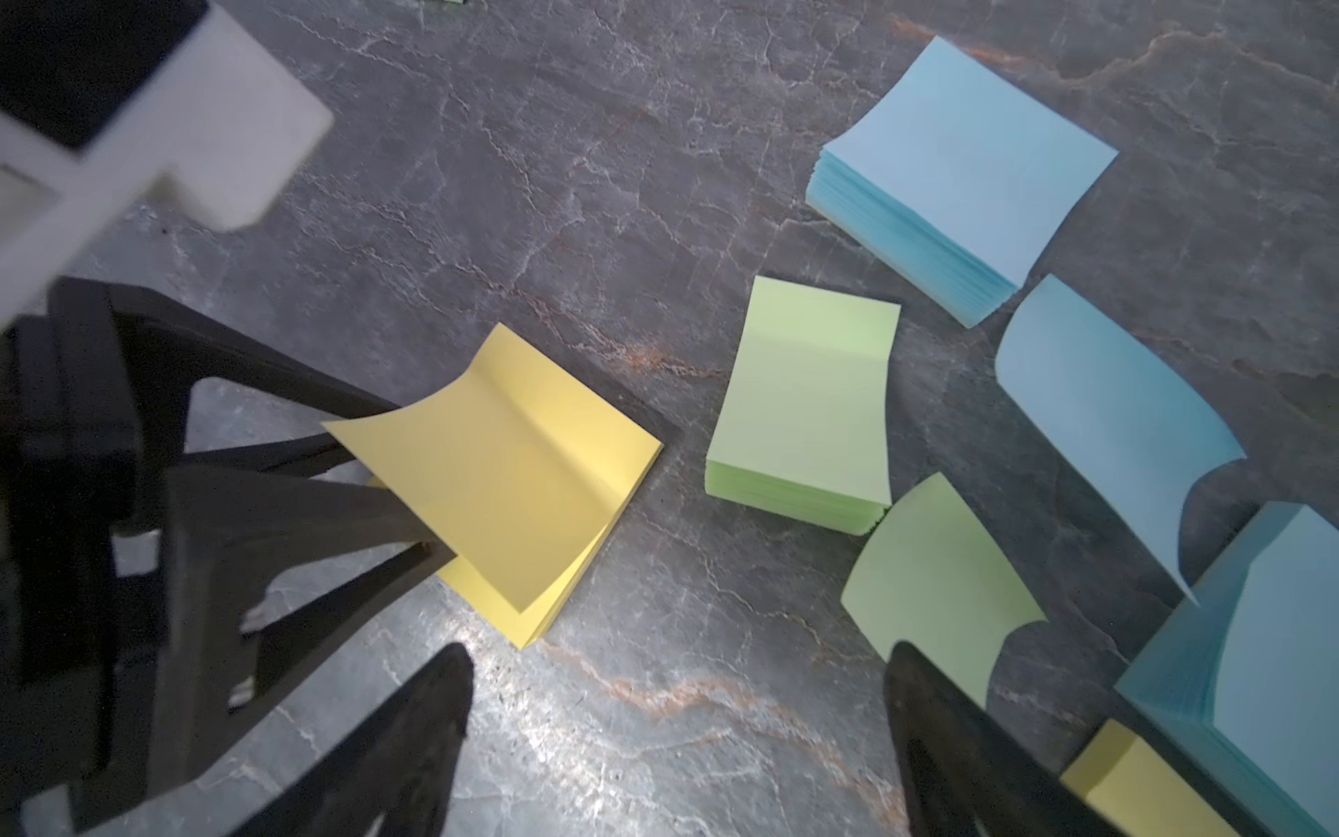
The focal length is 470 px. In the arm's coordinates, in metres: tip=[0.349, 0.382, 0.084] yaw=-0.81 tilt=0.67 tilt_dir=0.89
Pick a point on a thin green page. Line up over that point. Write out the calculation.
Thin green page: pixel (936, 591)
Where the gripper would land: (695, 606)
Offset right in the image ≈ 0.080 m
Offset up in the image ≈ 0.007 m
Image right, in the arm's axes = (cos(yaw), sin(yaw)) = (cos(-0.81), sin(-0.81)) = (0.689, -0.724)
Image up, in the arm's axes = (-sin(yaw), cos(yaw)) = (0.724, 0.689)
Move = offset right × image right + offset up × image up = 0.080 × (0.689, -0.724) + 0.007 × (0.724, 0.689) = (0.060, -0.053) m
Goal = tip + move = (0.349, 0.382) + (0.060, -0.053) = (0.409, 0.329) m
Distance to move = √(0.060² + (-0.053)²) = 0.080 m
Lined up before the move (within 0.02 m)? 0.080 ≥ 0.02, so no
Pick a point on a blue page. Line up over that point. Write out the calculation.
Blue page: pixel (1137, 431)
Where the gripper would land: (695, 606)
Offset right in the image ≈ 0.146 m
Offset up in the image ≈ 0.055 m
Image right, in the arm's axes = (cos(yaw), sin(yaw)) = (cos(-0.81), sin(-0.81)) = (0.689, -0.724)
Image up, in the arm's axes = (-sin(yaw), cos(yaw)) = (0.724, 0.689)
Move = offset right × image right + offset up × image up = 0.146 × (0.689, -0.724) + 0.055 × (0.724, 0.689) = (0.140, -0.068) m
Goal = tip + move = (0.349, 0.382) + (0.140, -0.068) = (0.489, 0.314) m
Distance to move = √(0.140² + (-0.068)²) = 0.156 m
Lined up before the move (within 0.02 m)? 0.156 ≥ 0.02, so no
